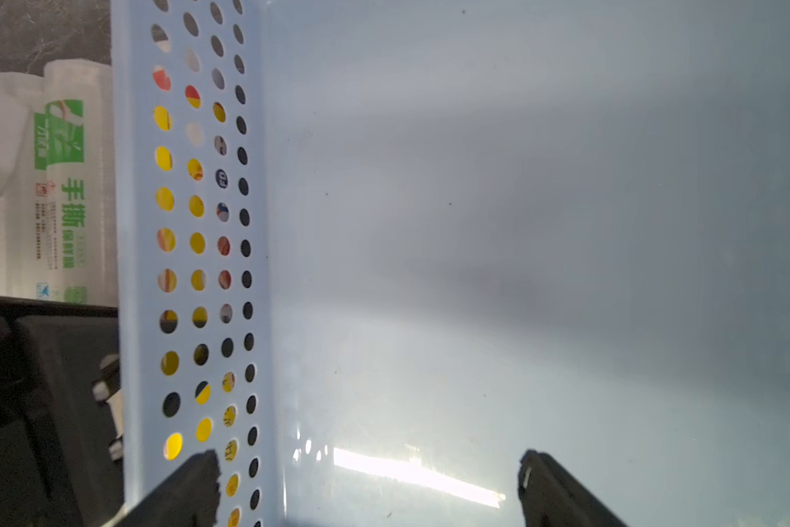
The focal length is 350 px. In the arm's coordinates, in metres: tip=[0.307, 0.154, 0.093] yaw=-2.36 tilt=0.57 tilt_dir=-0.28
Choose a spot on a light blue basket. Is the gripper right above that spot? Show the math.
Light blue basket: pixel (553, 235)
Where the gripper would land: (414, 395)
Offset right in the image ≈ 0.061 m
Offset up in the image ≈ 0.071 m
Image right, in the arm's axes = (cos(yaw), sin(yaw)) = (cos(-2.36), sin(-2.36)) = (-0.710, -0.704)
Image up, in the arm's axes = (-sin(yaw), cos(yaw)) = (0.704, -0.710)
Move = offset right × image right + offset up × image up = 0.061 × (-0.710, -0.704) + 0.071 × (0.704, -0.710) = (0.007, -0.093) m
Goal = tip + move = (0.307, 0.154) + (0.007, -0.093) = (0.314, 0.061) m
Length of the move = √(0.007² + (-0.093)²) = 0.093 m
Lined up (within 0.02 m)? 0.093 ≥ 0.02, so no
